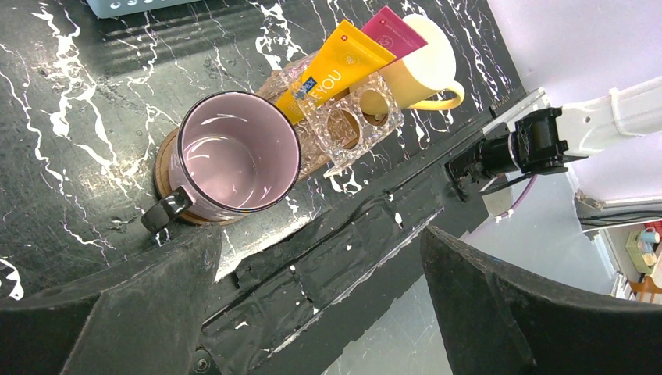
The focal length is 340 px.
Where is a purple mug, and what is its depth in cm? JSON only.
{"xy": [235, 159], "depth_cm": 31.0}
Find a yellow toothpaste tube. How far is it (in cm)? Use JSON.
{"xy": [350, 56], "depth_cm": 24.1}
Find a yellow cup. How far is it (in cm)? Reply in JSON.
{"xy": [419, 74], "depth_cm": 32.5}
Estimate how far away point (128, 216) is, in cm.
29.4
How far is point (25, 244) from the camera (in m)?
0.255
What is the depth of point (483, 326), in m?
0.091
